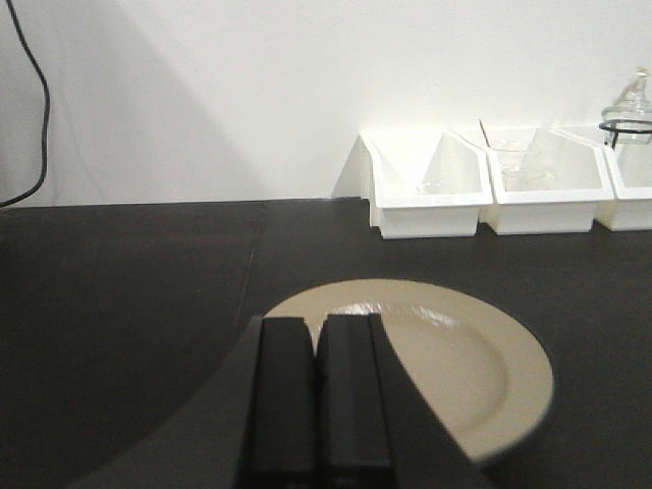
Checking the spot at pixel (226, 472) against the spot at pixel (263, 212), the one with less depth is the spot at pixel (226, 472).
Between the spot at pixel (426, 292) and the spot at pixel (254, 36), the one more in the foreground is the spot at pixel (426, 292).
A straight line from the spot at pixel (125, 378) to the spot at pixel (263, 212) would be 43.4 cm long.
